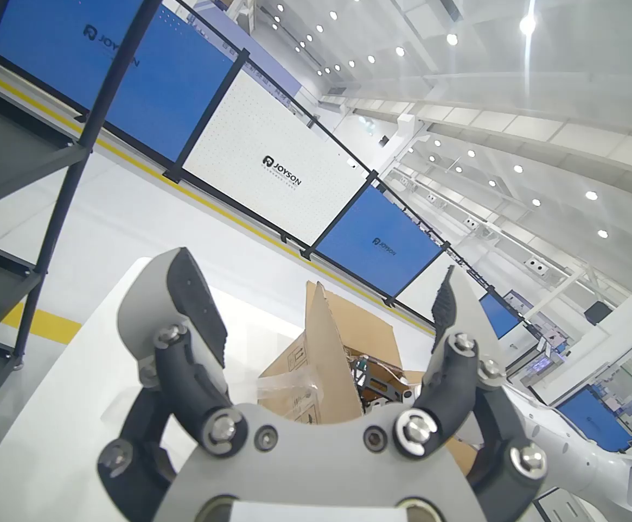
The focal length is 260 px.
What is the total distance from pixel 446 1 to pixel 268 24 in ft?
13.99

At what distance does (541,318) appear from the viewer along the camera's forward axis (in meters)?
6.24

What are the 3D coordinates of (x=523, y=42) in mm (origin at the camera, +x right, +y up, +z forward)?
(4157, 4408, 4575)

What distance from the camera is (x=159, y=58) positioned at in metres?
1.76

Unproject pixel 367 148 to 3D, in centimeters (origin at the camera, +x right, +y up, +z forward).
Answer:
(134.5, 294.1, 663.8)

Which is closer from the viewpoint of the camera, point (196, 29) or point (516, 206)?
point (196, 29)

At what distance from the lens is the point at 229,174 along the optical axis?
7.594 feet

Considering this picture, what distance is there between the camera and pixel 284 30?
6.36 meters

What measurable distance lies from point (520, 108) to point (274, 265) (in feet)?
24.45

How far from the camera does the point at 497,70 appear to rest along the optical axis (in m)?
5.51

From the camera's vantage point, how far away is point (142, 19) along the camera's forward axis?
1.272ft

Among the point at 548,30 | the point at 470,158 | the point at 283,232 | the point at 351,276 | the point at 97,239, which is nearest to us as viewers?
the point at 97,239

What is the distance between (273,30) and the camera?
635.9 cm

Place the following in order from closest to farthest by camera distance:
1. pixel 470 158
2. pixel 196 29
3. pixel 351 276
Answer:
pixel 196 29 → pixel 351 276 → pixel 470 158

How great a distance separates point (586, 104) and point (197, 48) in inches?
285.79

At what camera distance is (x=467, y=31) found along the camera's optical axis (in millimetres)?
5227

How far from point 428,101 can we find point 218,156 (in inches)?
268.58

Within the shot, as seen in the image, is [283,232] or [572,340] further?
[572,340]

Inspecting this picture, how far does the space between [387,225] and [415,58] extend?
21.457ft

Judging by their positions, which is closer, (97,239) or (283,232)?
(97,239)

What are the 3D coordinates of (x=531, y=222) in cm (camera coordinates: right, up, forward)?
(605.2, 107.7, 689.7)

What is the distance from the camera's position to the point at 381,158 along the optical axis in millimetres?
6549

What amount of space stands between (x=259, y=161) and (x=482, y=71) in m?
6.80
